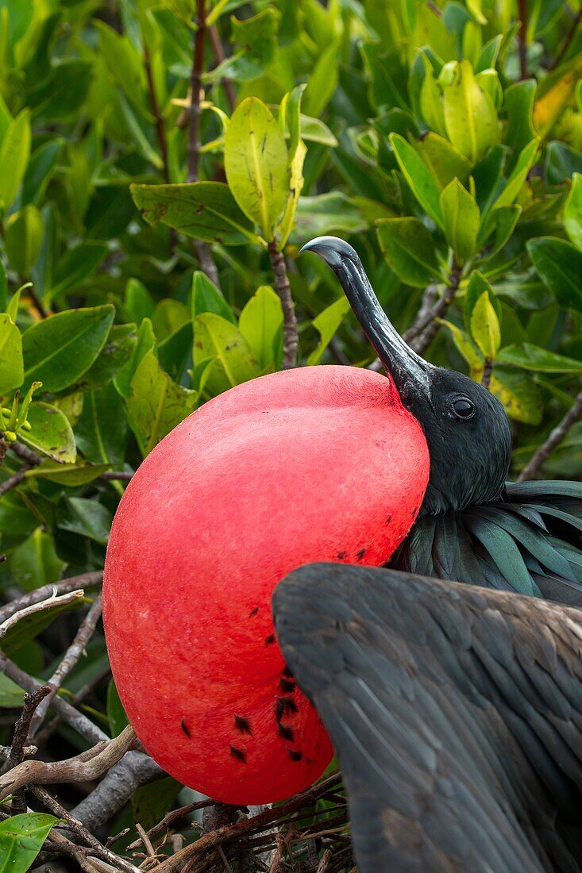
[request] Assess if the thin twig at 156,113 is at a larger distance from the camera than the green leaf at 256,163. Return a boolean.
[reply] true
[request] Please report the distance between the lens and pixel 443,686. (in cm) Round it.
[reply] 76 cm
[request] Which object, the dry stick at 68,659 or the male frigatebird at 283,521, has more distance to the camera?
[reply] the dry stick
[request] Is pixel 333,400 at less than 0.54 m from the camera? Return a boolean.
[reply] false
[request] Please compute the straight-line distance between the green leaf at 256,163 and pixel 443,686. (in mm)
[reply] 368 mm
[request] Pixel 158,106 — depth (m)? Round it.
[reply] 1.22 m
